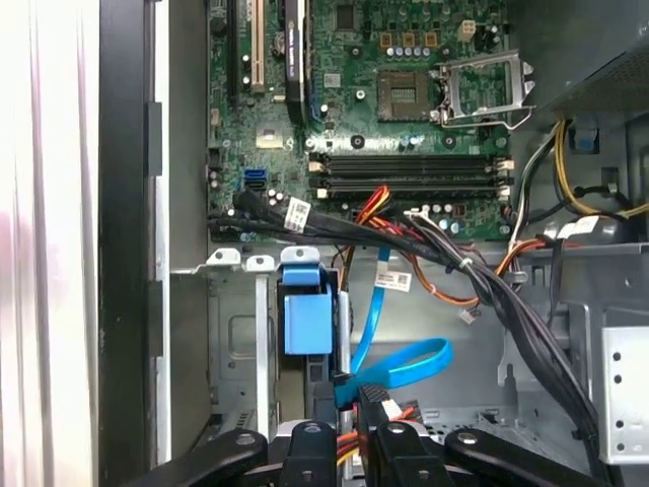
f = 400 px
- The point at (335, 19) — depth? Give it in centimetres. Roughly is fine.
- Around 33 centimetres.
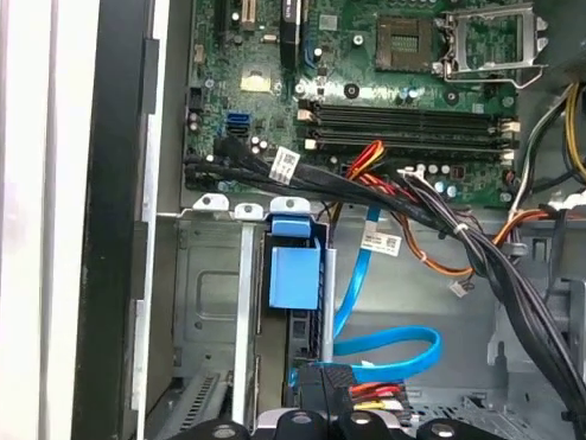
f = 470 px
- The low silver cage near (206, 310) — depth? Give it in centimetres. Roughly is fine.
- Around 36 centimetres.
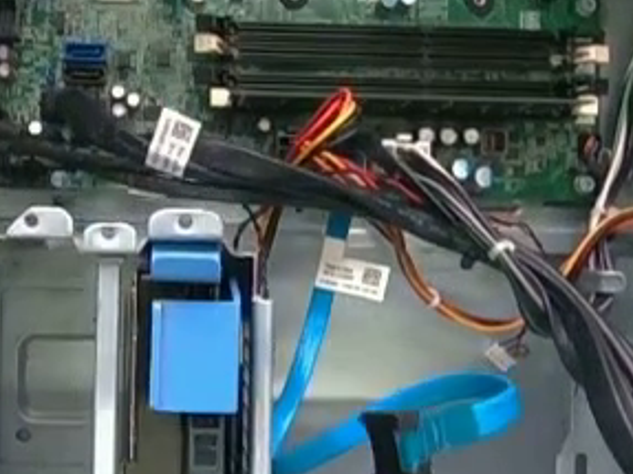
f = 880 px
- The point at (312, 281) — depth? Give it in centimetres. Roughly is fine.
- Around 36 centimetres.
